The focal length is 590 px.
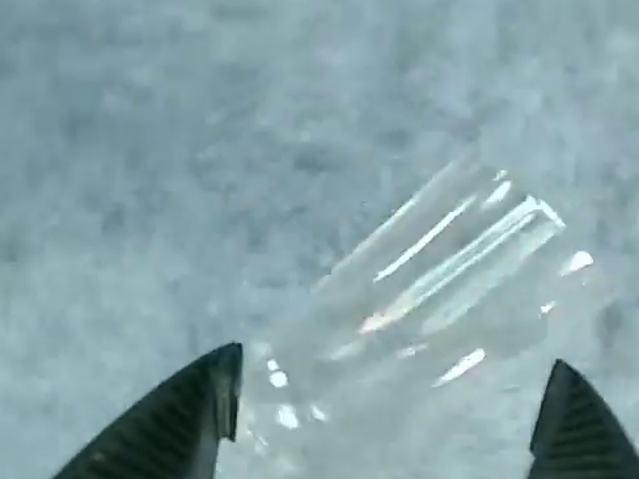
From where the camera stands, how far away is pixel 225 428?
11.9 cm

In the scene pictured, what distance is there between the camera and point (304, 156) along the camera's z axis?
0.448ft

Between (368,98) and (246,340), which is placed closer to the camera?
(368,98)

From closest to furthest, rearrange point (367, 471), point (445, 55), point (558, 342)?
1. point (445, 55)
2. point (558, 342)
3. point (367, 471)

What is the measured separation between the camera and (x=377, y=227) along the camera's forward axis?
0.144 metres

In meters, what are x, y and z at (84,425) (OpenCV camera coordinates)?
(-0.070, 0.055, 0.173)

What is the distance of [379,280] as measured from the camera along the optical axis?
0.493 feet

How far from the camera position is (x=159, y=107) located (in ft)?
0.435

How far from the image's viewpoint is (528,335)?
0.156 m

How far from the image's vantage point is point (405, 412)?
0.169m

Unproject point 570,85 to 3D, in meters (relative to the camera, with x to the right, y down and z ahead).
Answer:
(0.053, -0.033, 0.129)

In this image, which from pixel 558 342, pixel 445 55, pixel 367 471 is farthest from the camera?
pixel 367 471

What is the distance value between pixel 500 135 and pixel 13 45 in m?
0.108

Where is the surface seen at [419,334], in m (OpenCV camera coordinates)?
(0.027, 0.025, 0.157)

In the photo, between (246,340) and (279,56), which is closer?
(279,56)

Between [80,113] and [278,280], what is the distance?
0.061 metres

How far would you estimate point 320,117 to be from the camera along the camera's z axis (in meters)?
0.133

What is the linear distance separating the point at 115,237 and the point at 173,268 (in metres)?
0.016

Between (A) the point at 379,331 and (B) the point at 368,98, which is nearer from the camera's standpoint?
(B) the point at 368,98

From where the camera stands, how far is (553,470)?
0.086 metres

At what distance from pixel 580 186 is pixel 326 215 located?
0.059 m

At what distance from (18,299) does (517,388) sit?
137 millimetres
